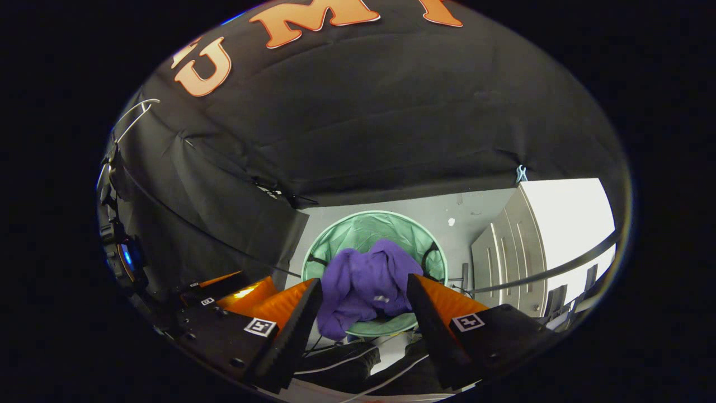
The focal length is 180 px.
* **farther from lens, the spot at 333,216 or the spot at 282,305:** The spot at 333,216.
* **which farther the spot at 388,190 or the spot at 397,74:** The spot at 388,190.
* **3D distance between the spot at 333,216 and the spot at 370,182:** 40 centimeters.
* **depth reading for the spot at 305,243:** 119 centimeters.
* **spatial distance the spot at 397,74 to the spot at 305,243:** 121 centimeters.
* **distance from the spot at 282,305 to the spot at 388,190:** 101 centimeters.
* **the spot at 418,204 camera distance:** 104 centimeters.
